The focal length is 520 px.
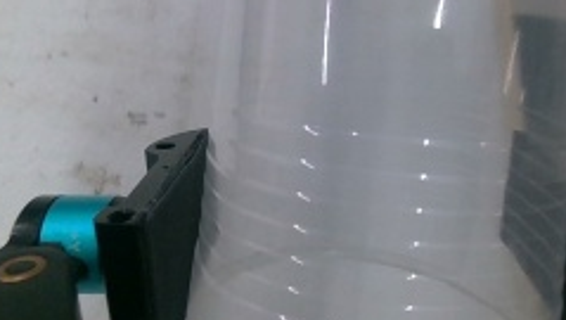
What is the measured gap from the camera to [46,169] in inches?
8.72

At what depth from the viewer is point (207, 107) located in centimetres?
22.9

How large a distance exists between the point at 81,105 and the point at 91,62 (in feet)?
0.068

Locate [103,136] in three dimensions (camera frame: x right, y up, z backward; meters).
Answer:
(-0.077, 0.010, -0.226)

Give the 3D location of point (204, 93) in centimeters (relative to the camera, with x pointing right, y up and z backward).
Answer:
(-3.4, 3.0, -23.2)

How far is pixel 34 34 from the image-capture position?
0.240 meters

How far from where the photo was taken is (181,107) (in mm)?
229

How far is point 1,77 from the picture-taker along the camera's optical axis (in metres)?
0.234

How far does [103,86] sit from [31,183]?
0.051 m

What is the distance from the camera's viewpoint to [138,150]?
0.224m

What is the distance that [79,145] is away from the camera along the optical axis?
0.225 metres

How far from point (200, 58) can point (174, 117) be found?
0.101 ft

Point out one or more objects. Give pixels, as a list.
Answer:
- ribbed cup [394,171]

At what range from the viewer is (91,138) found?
0.225m
